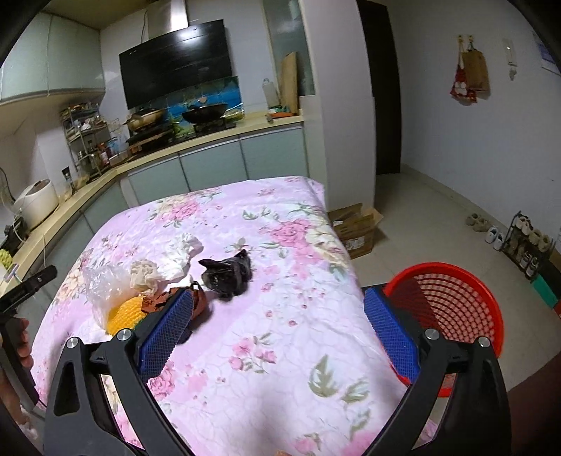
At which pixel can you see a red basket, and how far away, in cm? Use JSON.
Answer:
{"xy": [452, 308], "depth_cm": 26.1}

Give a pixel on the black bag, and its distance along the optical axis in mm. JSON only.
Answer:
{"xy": [228, 275], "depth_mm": 261}

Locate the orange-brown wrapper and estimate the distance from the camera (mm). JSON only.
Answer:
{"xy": [157, 301], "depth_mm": 220}

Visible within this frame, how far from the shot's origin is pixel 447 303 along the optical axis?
0.27 metres

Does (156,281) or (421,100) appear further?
(421,100)

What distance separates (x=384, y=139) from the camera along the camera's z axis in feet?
6.43

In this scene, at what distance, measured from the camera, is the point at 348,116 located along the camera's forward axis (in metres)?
0.93

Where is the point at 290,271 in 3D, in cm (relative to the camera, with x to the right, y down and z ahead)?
(1.7, 5.6, 29.4)

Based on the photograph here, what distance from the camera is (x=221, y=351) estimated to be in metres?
0.21

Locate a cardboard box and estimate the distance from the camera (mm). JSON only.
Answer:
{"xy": [357, 228], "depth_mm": 1114}

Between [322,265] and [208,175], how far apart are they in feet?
3.58

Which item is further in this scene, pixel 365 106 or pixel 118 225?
pixel 365 106

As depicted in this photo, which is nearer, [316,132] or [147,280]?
[147,280]

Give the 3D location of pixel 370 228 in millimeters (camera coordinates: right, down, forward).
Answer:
(514, -13, 1131)

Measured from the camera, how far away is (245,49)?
123.0 cm

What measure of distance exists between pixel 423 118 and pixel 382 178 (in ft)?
2.71

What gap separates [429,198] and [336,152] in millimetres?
1274

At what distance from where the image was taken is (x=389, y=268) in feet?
3.62

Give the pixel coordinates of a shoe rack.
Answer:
(529,245)

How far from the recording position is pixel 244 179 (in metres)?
1.27

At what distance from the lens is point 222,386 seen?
0.559 feet

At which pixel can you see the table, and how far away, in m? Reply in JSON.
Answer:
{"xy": [280, 350], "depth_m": 0.199}

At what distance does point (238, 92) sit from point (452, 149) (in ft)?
6.36
